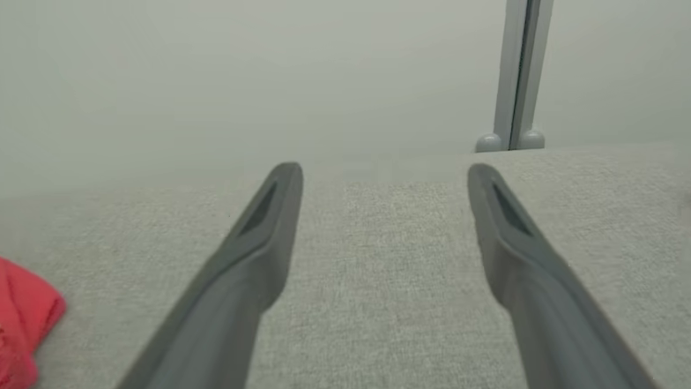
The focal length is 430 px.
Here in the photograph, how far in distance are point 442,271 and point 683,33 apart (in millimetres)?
606

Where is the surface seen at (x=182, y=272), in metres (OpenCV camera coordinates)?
(-0.086, 0.041, 0.248)

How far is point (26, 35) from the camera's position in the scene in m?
0.55

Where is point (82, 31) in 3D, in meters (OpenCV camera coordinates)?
(-0.326, -0.203, 0.549)

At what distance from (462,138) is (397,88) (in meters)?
0.13

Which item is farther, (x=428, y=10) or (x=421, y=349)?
(x=428, y=10)

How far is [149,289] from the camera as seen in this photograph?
0.24m

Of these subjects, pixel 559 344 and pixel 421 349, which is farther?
pixel 421 349

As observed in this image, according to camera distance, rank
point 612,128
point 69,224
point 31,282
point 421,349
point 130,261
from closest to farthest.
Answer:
point 421,349 → point 31,282 → point 130,261 → point 69,224 → point 612,128

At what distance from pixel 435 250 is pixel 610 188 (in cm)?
14.1

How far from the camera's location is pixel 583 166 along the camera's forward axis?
1.014ft

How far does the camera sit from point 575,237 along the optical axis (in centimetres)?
23.4

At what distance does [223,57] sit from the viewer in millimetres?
567

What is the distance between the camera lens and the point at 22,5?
0.53 metres

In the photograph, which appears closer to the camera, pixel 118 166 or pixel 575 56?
pixel 575 56

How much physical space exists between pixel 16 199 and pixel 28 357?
21.4 cm

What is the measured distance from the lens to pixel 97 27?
547 millimetres

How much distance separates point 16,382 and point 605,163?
1.197 feet

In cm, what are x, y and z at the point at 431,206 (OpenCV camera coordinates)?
(5.6, 0.9, 27.8)

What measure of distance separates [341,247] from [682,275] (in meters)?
0.18

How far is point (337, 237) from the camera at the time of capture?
25.9cm

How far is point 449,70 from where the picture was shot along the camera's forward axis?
22.61 inches

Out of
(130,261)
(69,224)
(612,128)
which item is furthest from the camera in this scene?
(612,128)
